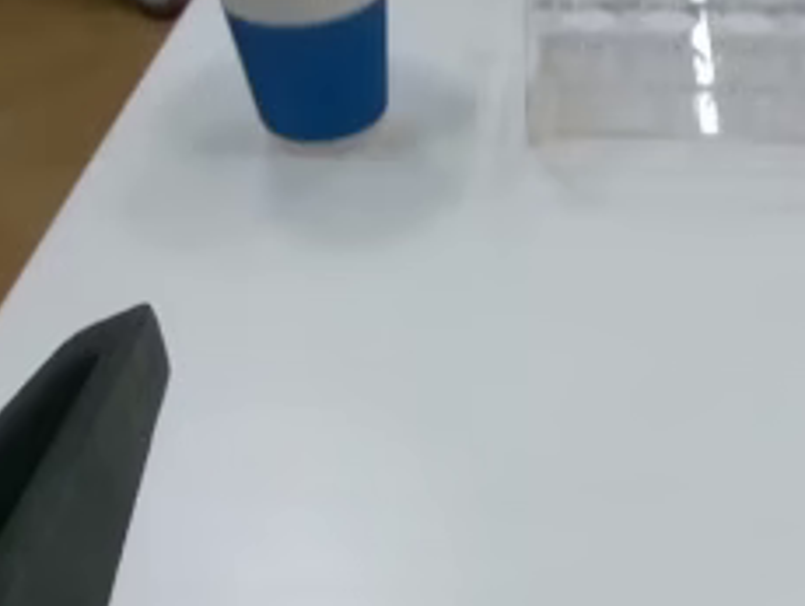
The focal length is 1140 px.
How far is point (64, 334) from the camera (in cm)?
43.2
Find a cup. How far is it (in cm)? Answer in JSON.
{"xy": [313, 85], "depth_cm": 47.7}
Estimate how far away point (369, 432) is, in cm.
39.3
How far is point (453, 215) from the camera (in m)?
0.475
